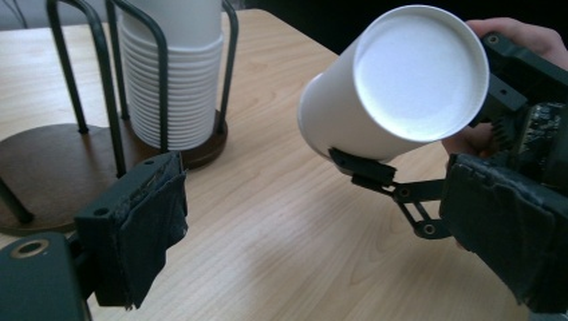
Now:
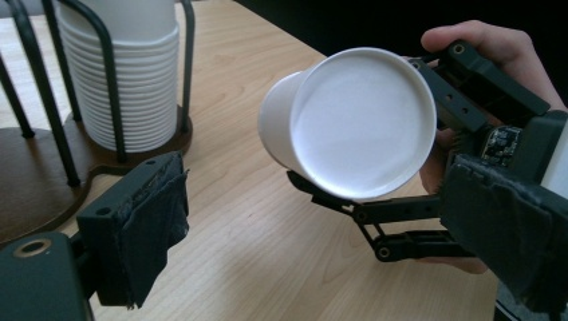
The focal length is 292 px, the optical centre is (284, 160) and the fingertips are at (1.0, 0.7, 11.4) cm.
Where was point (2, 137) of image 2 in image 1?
[61, 131]
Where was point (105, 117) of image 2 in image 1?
[153, 116]
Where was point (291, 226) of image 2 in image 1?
[320, 228]
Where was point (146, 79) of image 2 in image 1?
[193, 82]
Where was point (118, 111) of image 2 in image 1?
[166, 111]
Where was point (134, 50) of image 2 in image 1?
[185, 55]
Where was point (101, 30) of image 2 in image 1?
[159, 36]
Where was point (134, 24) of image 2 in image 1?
[186, 32]
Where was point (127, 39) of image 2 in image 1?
[180, 45]
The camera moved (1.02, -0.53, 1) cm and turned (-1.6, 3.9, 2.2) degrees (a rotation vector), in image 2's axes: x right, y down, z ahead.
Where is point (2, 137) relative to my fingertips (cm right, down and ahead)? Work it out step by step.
Match in image 1: (61, 131)
Lens distortion: small
With the camera's turn undone = (61, 131) rotated by (1.6, -3.9, -2.2) degrees = (26, 130)
Disparity in x = 26 - 2 = 24 px
Pixels from centre = 26 - 284 = -258 px
Depth = (focal length × move right - pixels from centre × move ahead) / disparity = (292 × 1.02 - (-258) × 1) / 24 = (297.84 - (-258)) / 24 = 555.84 / 24 = 23.2 cm
Right of the camera ≈ -22.6 cm
Down from the camera ≈ -1.9 cm
From the fingertips = (right, down, depth) - fingertips = (-22.6, -1.9, 23.2) - (1.0, 0.7, 11.4) = (-23.6, -2.6, 11.8) cm
If I closed now, would that point be between the fingertips? no
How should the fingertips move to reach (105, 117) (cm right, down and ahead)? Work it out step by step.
Match in image 1: (153, 116)
Lens distortion: small
With the camera's turn undone = (153, 116) rotated by (1.6, -3.9, -2.2) degrees = (126, 112)
Disparity in x = 126 - 105 = 21 px
Pixels from centre = 126 - 284 = -158 px
Depth = (focal length × move right - pixels from centre × move ahead) / disparity = (292 × 1.02 - (-158) × 1) / 21 = (297.84 - (-158)) / 21 = 455.84 / 21 = 21.7 cm
Right of the camera = (x - centre x) × depth / focal length = (105 - 284) × 21.7 / 292 = -13.3 cm
Down from the camera = (y - centre y) × depth / focal length = (117 - 160) × 21.7 / 292 = -3.2 cm
From the fingertips = (right, down, depth) - fingertips = (-13.3, -3.2, 21.7) - (1.0, 0.7, 11.4) = (-14.3, -3.9, 10.3) cm
If I closed now, would that point be between the fingertips? no
